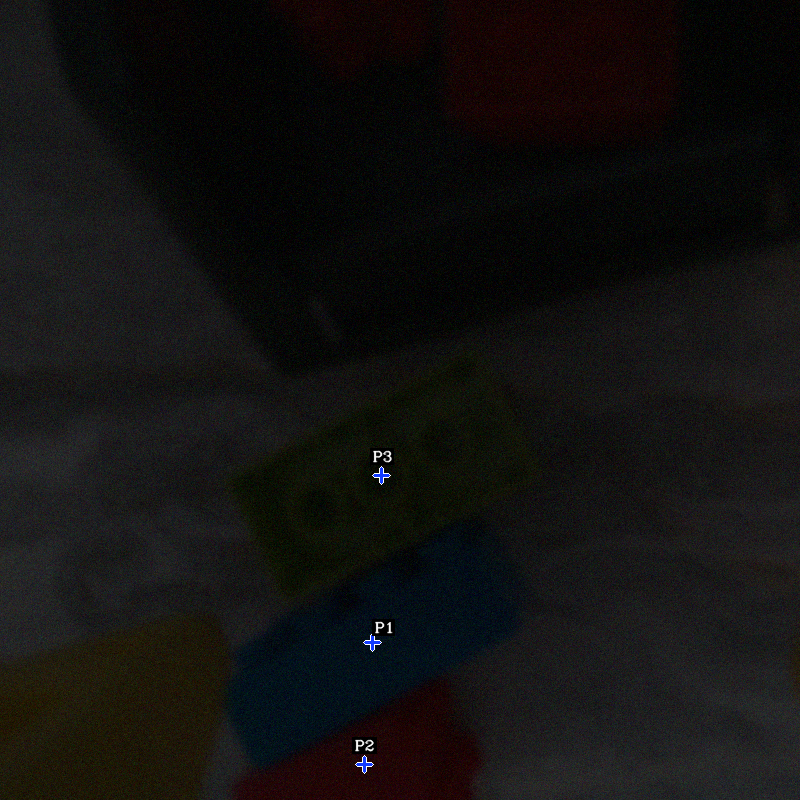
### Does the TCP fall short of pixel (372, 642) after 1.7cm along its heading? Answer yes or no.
Yes.

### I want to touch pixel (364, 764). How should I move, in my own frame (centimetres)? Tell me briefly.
Should be 2.9cm to the left, 5.3cm down and 1.9cm forward.

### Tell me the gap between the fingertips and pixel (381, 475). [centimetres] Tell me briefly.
About 6.5cm straight-line.

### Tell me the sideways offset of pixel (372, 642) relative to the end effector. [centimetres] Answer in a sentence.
It's 2.7cm to the left.

